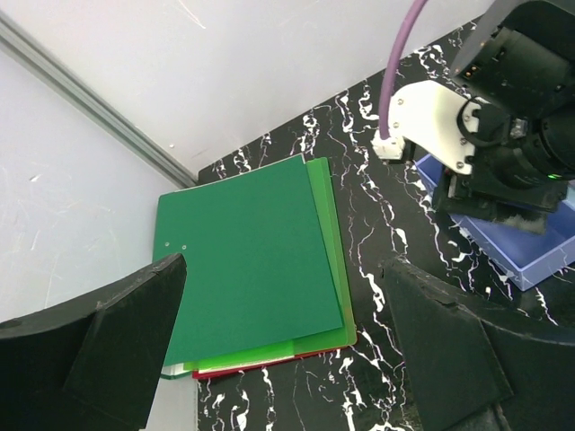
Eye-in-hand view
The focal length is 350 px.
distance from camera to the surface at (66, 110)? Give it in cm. Somewhere near 53.7 cm.
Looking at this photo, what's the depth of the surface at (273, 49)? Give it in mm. That's 585 mm.
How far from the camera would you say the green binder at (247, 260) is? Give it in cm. The depth is 52.7 cm.
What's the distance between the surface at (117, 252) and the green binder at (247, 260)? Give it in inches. That's roughly 7.7 in.
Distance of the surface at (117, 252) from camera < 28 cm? nope
